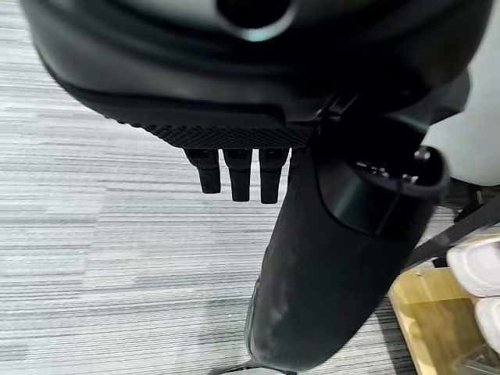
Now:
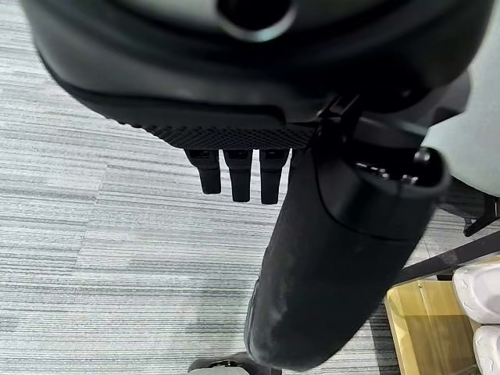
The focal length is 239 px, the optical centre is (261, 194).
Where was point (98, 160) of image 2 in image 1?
[97, 185]
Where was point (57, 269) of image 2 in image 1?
[63, 294]
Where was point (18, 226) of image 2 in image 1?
[22, 255]
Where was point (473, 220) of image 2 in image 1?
[460, 210]
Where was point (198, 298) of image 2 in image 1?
[207, 308]
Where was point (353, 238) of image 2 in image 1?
on the gripper
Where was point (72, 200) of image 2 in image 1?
[74, 224]
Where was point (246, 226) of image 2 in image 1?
[246, 234]
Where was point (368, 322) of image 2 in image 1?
[375, 316]
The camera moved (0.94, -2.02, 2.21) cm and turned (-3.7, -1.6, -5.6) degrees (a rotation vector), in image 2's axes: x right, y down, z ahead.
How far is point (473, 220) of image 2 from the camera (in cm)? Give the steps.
Same point in image 1: (460, 210)
Lens distortion: small
Corrected for the turn = (460, 210) rotated by (3.7, 1.6, 5.6) degrees = (469, 215)
Parallax in y = 215 − 220 = -5 px, too small to triangulate
Depth ≈ 72.7 cm
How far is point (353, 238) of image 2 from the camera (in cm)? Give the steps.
Same point in image 1: it moves with the camera, so can't triangulate
Depth ≈ 5.7 cm
